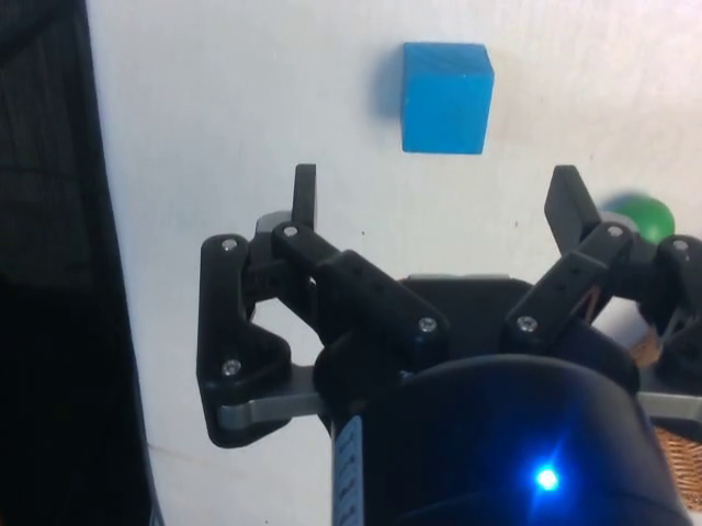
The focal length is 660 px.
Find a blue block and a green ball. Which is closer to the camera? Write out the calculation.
Blue block: at (450, 77), depth ≈ 37.3 cm
Green ball: at (652, 216), depth ≈ 44.9 cm
Compare the depths: 37.3 < 44.9
Closer: blue block
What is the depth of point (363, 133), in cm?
45.0
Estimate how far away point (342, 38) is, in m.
0.412
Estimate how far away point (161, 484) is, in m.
0.706
